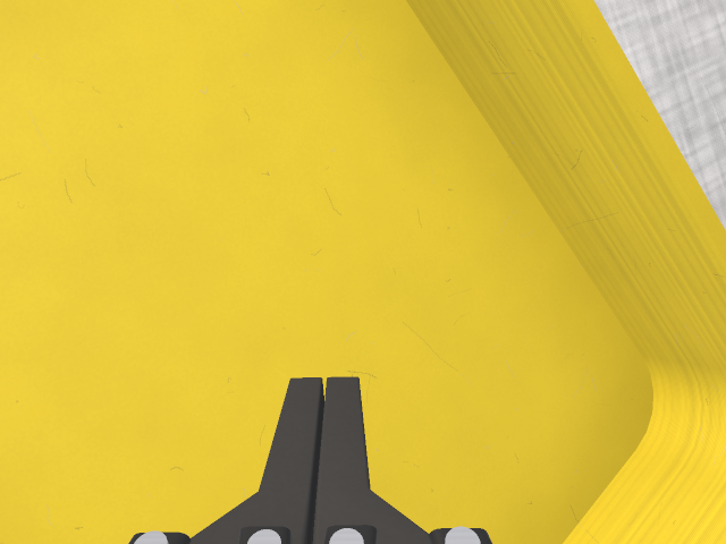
(1) Please estimate how far the bin at (352, 246) lies from the surface at (513, 16). Give it in millimeters.
Solution: About 73 mm
(2) how far apart the surface at (694, 135) and the surface at (364, 3)
Give it in millimeters.
Solution: About 141 mm
(3) Can you estimate how far the surface at (678, 392) is from the surface at (466, 273), in millimeters?
Solution: About 90 mm
(4) How far is the surface at (703, 324) to the surface at (558, 155), in millimeters?
Solution: About 67 mm
